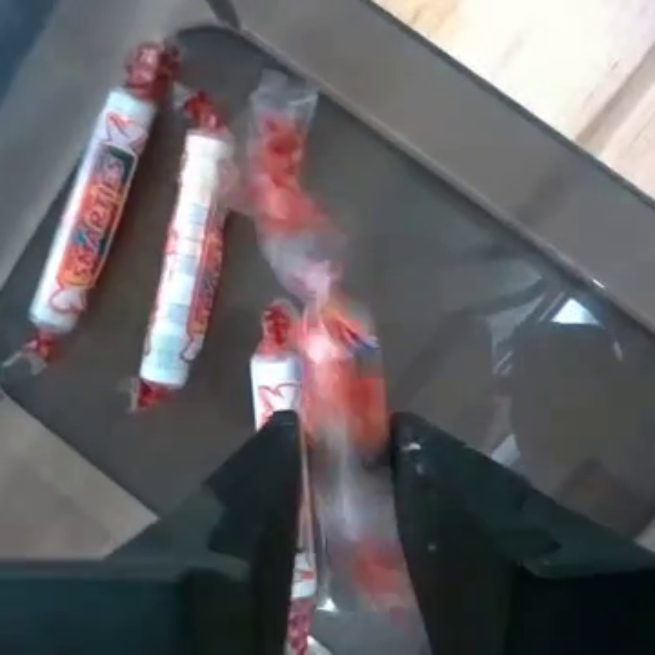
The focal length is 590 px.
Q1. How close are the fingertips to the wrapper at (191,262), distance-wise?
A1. 6.2 cm

